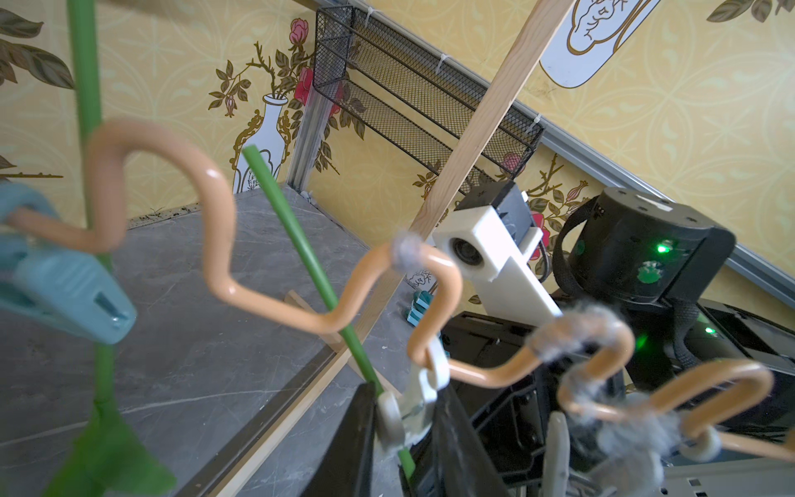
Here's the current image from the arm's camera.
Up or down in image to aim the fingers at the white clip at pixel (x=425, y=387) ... Up.
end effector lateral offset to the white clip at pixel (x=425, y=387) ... 0.008 m right.
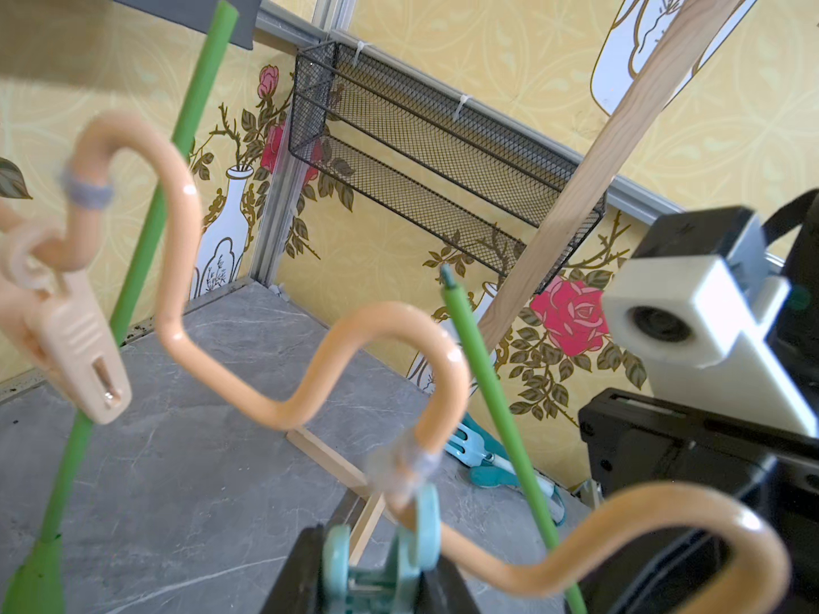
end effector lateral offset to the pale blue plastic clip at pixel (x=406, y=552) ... 0.009 m right.
